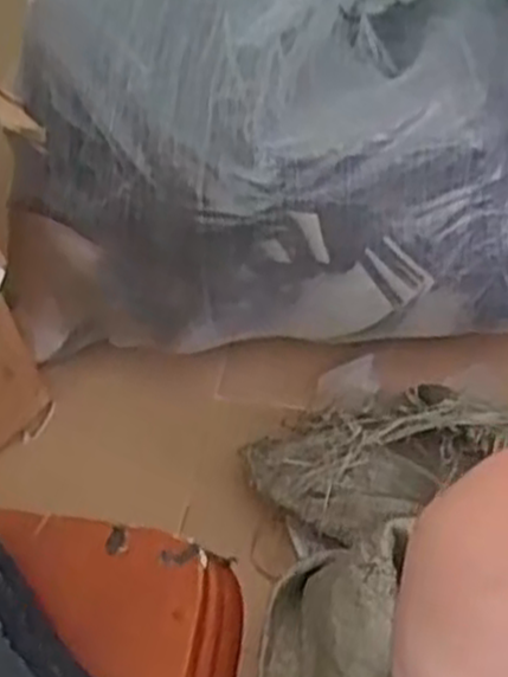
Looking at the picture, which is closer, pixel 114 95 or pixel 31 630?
pixel 31 630

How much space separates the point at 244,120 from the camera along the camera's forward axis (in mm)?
725

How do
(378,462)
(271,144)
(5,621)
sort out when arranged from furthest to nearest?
(378,462), (271,144), (5,621)

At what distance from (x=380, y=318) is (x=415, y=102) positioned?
0.185 metres

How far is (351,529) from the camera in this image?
771mm

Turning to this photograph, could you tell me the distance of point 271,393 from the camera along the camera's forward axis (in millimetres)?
926

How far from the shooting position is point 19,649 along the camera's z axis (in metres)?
0.352

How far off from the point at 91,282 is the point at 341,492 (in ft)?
0.945

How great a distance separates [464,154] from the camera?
2.469 feet

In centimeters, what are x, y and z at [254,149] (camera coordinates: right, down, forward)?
(0.1, -14.1, 72.2)

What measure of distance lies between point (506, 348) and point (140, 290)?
35.9 centimetres

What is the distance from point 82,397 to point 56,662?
2.000 feet

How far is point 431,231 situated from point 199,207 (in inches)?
7.40

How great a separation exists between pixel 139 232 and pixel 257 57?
0.166 metres

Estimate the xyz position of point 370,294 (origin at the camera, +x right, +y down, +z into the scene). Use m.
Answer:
(0.098, -0.037, 0.797)

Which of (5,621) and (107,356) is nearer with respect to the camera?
(5,621)

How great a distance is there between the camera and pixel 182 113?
0.758 metres

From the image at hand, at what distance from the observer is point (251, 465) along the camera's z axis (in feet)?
2.749

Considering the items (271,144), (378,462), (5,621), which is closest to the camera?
(5,621)

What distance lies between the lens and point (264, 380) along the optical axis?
36.35 inches

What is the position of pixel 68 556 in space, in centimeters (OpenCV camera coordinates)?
(-8.0, 9.4, 40.4)

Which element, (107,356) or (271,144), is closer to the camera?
(271,144)

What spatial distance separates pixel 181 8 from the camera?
76.9 cm
